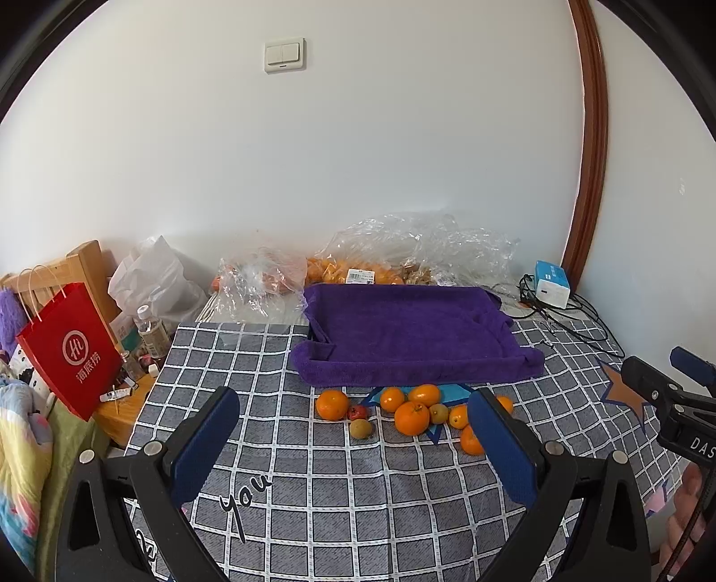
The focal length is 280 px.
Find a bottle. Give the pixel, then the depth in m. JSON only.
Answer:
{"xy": [150, 329], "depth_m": 0.449}

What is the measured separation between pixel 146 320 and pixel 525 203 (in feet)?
3.055

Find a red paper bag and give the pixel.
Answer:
[70,354]

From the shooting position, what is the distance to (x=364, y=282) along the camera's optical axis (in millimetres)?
557

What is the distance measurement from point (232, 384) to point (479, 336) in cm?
40.2

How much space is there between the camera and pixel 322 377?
35.4 centimetres

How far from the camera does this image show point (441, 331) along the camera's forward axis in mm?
456

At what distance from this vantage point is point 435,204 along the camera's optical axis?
0.592 m

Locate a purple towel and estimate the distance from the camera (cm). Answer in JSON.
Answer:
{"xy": [412, 331], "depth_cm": 45.5}

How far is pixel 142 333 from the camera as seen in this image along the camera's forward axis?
442 millimetres

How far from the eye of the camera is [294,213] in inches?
23.66

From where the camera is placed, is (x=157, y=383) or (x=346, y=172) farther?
(x=346, y=172)

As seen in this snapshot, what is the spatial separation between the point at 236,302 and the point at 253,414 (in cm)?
22.1

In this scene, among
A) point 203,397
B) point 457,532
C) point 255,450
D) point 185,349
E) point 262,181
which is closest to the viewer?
point 457,532

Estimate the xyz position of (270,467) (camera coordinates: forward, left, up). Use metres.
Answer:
(0.258, 0.092, -0.172)

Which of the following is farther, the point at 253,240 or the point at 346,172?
the point at 253,240

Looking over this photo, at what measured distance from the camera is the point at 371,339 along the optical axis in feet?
1.434

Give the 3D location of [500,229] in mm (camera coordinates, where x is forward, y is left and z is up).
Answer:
(619, -380, 211)

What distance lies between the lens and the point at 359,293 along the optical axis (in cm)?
51.3

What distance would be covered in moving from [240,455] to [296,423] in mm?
80
